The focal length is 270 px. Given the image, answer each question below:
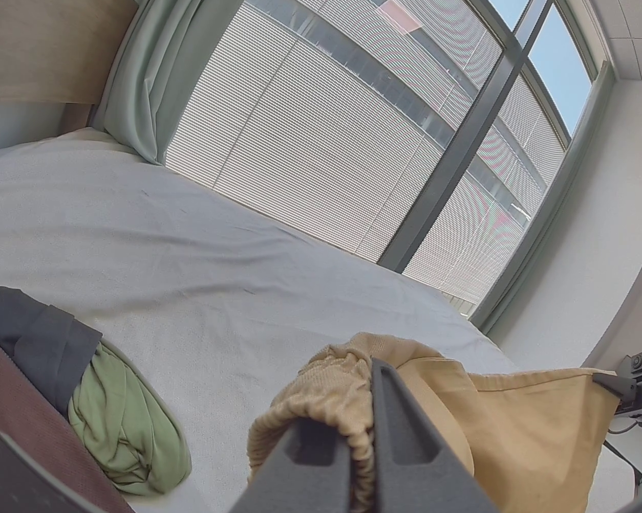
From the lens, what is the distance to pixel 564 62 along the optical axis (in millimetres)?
1194

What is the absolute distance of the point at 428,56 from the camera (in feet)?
3.552

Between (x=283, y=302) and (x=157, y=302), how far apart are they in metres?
0.274

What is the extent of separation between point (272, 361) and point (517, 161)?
193.1cm

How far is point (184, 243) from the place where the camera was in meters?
0.565

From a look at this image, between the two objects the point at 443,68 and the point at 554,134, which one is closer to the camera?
the point at 443,68

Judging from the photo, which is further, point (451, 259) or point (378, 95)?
point (451, 259)

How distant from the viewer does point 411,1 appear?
2.994ft

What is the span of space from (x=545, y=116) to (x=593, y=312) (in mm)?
1478

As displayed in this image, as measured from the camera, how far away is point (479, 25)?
1.046 meters

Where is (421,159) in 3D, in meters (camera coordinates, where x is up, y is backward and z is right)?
(0.545, -1.358, 0.562)

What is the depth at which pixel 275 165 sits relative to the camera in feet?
3.730

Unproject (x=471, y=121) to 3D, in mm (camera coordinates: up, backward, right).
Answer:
(780, -1264, 866)

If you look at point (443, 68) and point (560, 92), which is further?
point (560, 92)

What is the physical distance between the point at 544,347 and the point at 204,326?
82.35 inches

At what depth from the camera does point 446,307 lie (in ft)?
4.353

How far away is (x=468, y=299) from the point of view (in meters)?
1.845

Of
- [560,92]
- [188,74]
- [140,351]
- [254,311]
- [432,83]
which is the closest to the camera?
[140,351]

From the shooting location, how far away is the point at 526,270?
165.8 cm

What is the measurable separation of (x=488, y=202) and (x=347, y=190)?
0.986m

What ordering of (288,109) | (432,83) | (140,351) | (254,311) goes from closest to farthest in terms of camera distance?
(140,351) → (254,311) → (288,109) → (432,83)

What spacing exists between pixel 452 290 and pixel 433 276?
0.835 ft

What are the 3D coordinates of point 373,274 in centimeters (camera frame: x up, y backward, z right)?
(-8.3, -116.2, 23.0)
